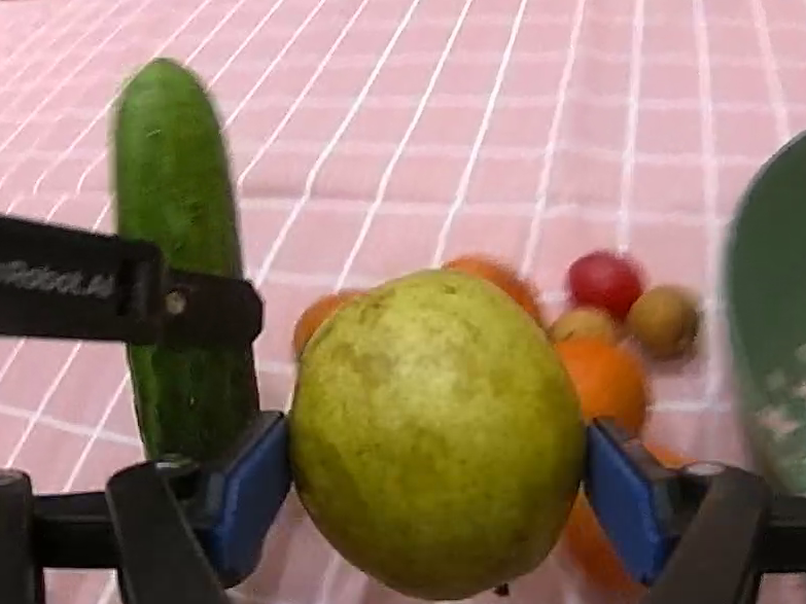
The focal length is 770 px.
After an up-down flip of the picture, where would the cucumber sit relative to the yellow-green round fruit at column 436, row 428: left or right?
left
Pulled directly away from the camera, would the yellow-green round fruit at column 436, row 428 lead the way ahead of the cucumber?
no
If I want a cropped picture showing the cucumber without the yellow-green round fruit at column 436, row 428, should I cut from the right or left side?
right
If the screen darkens row by row starting at the top, which of the cucumber or the yellow-green round fruit at column 436, row 428 goes dark first?
the cucumber
